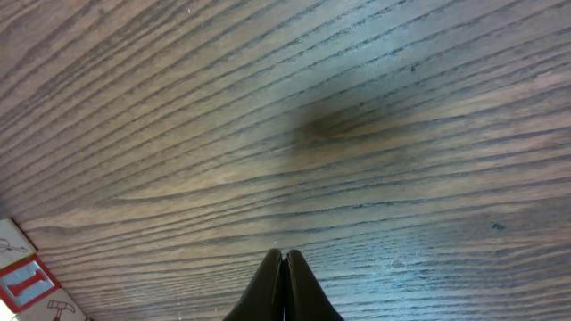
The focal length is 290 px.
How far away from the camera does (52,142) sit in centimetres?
18.2

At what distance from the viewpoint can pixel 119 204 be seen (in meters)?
0.179

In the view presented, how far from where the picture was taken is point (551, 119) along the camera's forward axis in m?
0.119

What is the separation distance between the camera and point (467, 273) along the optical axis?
139 mm

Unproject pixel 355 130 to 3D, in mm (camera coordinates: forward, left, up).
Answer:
(139, -35, 14)

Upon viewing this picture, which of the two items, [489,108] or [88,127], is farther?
[88,127]

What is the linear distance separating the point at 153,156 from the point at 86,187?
56 mm

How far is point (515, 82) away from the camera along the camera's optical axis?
0.120m

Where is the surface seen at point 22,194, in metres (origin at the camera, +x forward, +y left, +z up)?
(0.196, 0.178, -0.024)

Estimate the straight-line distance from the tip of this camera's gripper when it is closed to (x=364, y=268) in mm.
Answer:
74

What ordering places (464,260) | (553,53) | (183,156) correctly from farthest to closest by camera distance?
(183,156), (464,260), (553,53)

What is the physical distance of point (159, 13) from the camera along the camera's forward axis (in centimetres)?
15.0

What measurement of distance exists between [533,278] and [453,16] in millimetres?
124

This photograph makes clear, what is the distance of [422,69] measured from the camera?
12.7 cm

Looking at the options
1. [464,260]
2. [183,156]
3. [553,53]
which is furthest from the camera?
[183,156]

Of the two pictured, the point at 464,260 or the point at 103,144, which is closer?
the point at 464,260

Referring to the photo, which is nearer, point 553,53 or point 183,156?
point 553,53

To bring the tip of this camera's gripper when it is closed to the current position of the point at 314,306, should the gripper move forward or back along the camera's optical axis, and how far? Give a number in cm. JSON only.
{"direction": "back", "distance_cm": 3.5}

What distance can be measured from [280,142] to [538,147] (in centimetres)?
11.3

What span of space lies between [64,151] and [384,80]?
0.193 metres

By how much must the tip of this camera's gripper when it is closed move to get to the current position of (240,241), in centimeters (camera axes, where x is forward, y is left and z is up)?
(6.9, 2.4, -1.2)

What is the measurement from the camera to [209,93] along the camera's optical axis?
0.498 ft

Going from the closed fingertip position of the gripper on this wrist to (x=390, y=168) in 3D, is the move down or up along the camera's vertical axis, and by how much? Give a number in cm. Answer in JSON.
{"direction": "up", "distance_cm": 3.1}

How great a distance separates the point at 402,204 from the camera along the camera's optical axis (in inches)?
5.51

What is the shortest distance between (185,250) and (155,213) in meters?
0.028

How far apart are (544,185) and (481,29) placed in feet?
0.238

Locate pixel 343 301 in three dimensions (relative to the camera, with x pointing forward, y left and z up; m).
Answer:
(0.157, -0.033, -0.078)
